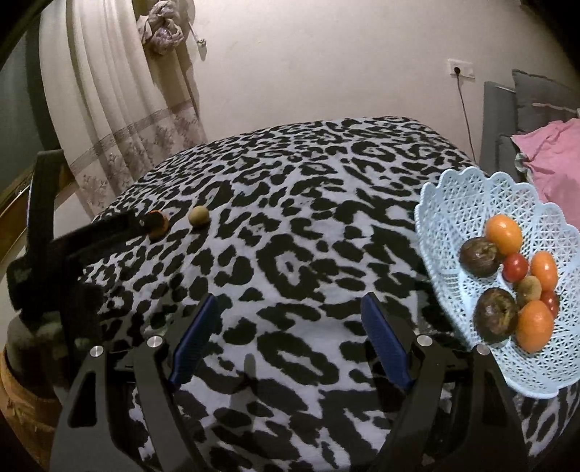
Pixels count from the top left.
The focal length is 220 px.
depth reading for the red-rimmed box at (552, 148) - Red-rimmed box not visible.
the light blue lattice basket at (457, 203)–the point at (196, 256) distance - 27.8 cm.
depth to the point at (463, 182) - 16.3 cm.
